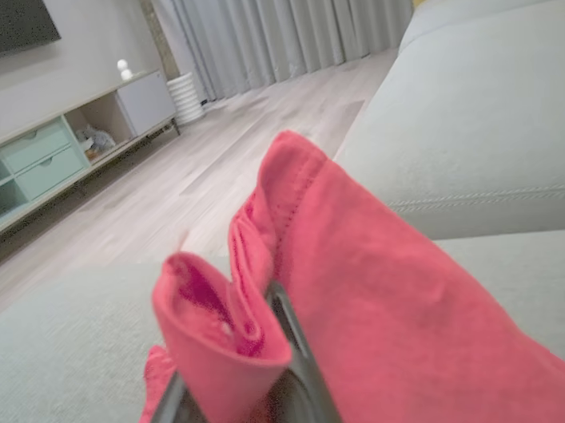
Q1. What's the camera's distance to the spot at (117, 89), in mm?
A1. 2500

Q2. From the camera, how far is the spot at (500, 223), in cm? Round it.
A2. 44

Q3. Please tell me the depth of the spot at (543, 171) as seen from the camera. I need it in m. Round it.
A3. 0.44

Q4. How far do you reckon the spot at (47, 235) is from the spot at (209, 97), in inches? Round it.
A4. 97

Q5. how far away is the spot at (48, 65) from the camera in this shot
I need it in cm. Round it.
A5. 245

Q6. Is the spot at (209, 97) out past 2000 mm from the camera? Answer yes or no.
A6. yes

